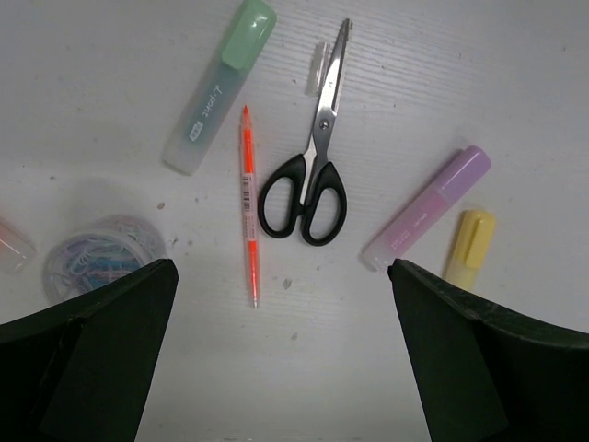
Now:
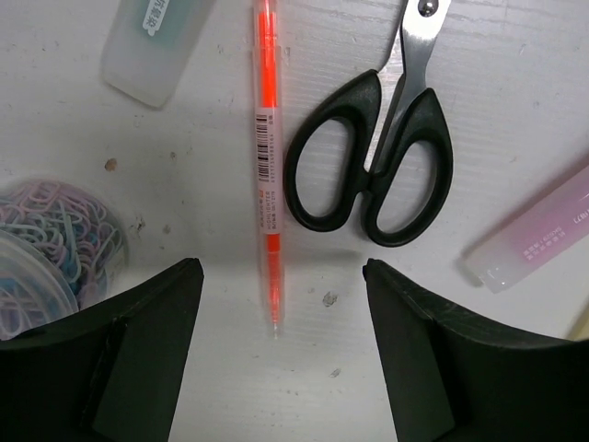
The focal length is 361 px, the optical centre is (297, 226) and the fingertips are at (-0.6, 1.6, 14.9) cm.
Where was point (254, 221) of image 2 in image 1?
[241, 234]
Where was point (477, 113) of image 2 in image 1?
[357, 173]
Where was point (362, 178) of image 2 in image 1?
[299, 208]
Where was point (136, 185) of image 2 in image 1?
[174, 217]
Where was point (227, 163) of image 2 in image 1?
[227, 202]
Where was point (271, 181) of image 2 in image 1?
[251, 211]
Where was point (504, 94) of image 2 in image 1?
[370, 162]
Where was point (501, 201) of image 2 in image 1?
[377, 219]
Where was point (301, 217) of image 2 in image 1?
[268, 231]
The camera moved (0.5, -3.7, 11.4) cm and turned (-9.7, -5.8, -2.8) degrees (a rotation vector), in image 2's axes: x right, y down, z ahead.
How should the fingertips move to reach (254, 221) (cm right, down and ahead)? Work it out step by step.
Same point in image 1: (241, 234)
Lens distortion: small
Corrected for the turn = (241, 234) rotated by (9.7, 5.8, 2.8) degrees = (279, 171)
Shift in y = 171 - 221 = -50 px
Pixels from centre = 171 - 226 = -55 px
Depth = (focal length * move down - pixels from centre * move ahead) / shift = (361 * (-3.7) - (-55) * 11.4) / (-50) = (-1335.7 - (-627)) / (-50) = -708.7 / (-50) = 14.2 cm
Right of the camera = (x - centre x) * depth / focal length = (254 - 297) * 14.2 / 361 = -1.7 cm
Down from the camera = (y - centre y) * depth / focal length = (221 - 226) * 14.2 / 361 = -0.2 cm
Offset = (right, down, depth) - fingertips = (-1.7, -0.2, 14.2) - (-0.6, 1.6, 14.9) = (-1.1, -1.8, -0.7) cm
Is that point where the fingertips would close? maybe
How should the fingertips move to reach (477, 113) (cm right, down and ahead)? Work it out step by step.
Same point in image 1: (357, 173)
Lens distortion: small
Corrected for the turn = (357, 173) rotated by (9.7, 5.8, 2.8) degrees = (403, 110)
Shift in x = 403 - 477 = -74 px
Pixels from centre = 403 - 297 = 106 px
Depth = (focal length * move right - pixels from centre * move ahead) / shift = (361 * 0.5 - 106 * 11.4) / (-74) = (180.5 - 1208.4) / (-74) = -1027.9 / (-74) = 13.9 cm
Right of the camera = (x - centre x) * depth / focal length = (477 - 297) * 13.9 / 361 = 6.9 cm
Down from the camera = (y - centre y) * depth / focal length = (113 - 226) * 13.9 / 361 = -4.4 cm
Offset = (right, down, depth) - fingertips = (6.9, -4.4, 13.9) - (-0.6, 1.6, 14.9) = (7.5, -6.0, -1.0) cm
Is that point where the fingertips would close? no
